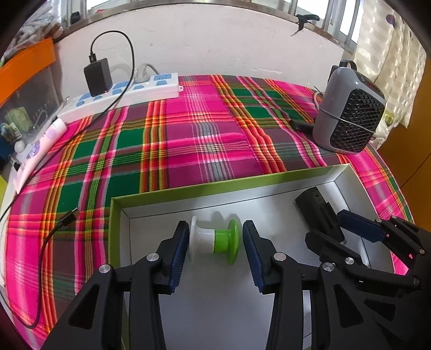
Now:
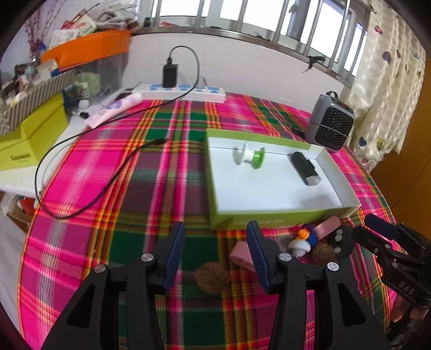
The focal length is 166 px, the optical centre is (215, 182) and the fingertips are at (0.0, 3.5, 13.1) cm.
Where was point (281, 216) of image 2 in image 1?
out of view
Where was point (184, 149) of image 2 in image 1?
[99, 231]
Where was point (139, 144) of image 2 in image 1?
[51, 224]
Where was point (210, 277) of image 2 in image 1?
out of view
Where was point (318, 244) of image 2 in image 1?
out of view
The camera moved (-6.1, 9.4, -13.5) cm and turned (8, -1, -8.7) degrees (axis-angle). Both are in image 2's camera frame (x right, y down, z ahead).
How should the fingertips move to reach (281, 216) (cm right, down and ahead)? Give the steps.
Match in image 1: out of view, so can't triangulate
Estimated depth ≈ 15.9 cm
Right of the camera ≈ 6.8 cm
Down from the camera ≈ 3.4 cm
Offset = (right, down, depth) − fingertips = (6.8, 3.4, 15.9) − (0.0, 3.5, 13.1) = (6.8, -0.1, 2.8) cm
Between the fingers? no
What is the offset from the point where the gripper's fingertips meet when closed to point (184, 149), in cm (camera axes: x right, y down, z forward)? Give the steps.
Match in image 1: (99, 231)
Lens distortion: too large to triangulate
Estimated depth ≈ 24.9 cm
Right of the camera ≈ -4.7 cm
Down from the camera ≈ -5.1 cm
Offset = (right, down, depth) − fingertips = (-4.7, -5.1, 24.9) − (0.0, 3.5, 13.1) = (-4.7, -8.6, 11.8) cm
Between the fingers? no
